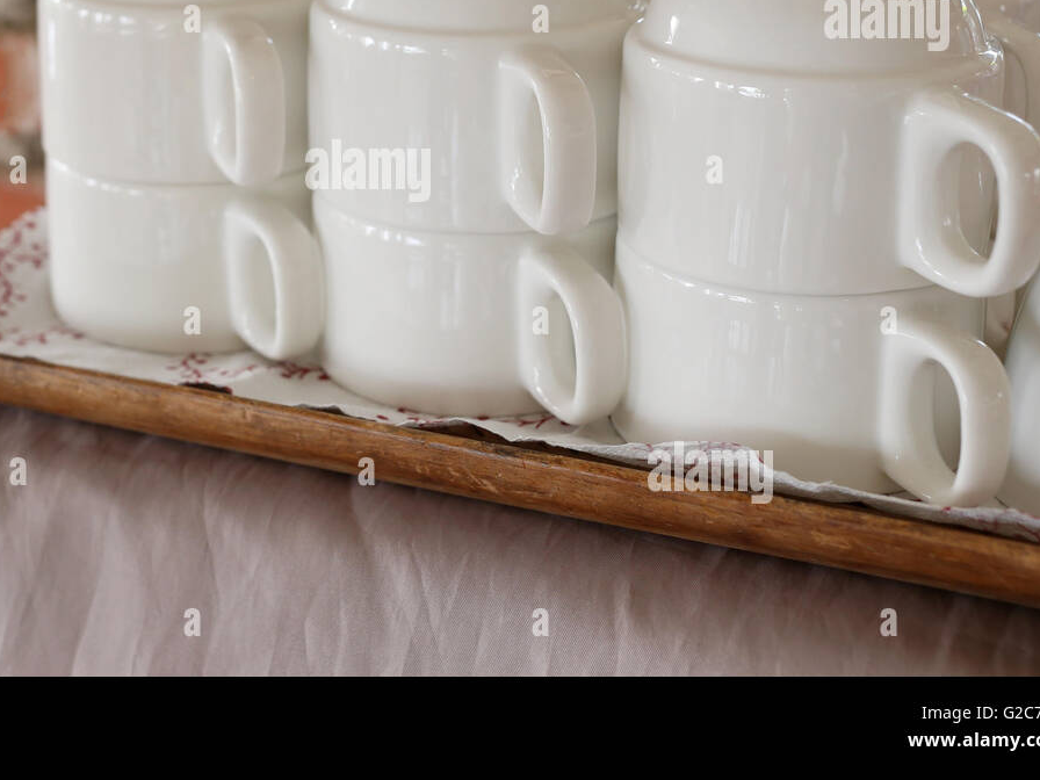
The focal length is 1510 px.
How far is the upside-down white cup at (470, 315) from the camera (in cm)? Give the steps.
Opposite edges: (324, 304), (625, 343)
Actual span ≈ 10.5 cm
Span in the image = √((625 − 324)² + (343 − 304)²) = 304 px
Depth = focal length × actual span / span in the image = 1510 × 10.5 / 304 = 52.2 cm
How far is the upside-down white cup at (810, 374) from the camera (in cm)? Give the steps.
Opposite edges: (628, 354), (1009, 407)
Actual span ≈ 11.9 cm
Span in the image = √((1009 − 628)² + (407 − 354)²) = 385 px
Depth = focal length × actual span / span in the image = 1510 × 11.9 / 385 = 46.7 cm
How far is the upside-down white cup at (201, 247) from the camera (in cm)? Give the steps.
Opposite edges: (47, 254), (321, 272)
Actual span ≈ 10.5 cm
Span in the image = √((321 − 47)² + (272 − 254)²) = 275 px
Depth = focal length × actual span / span in the image = 1510 × 10.5 / 275 = 57.7 cm
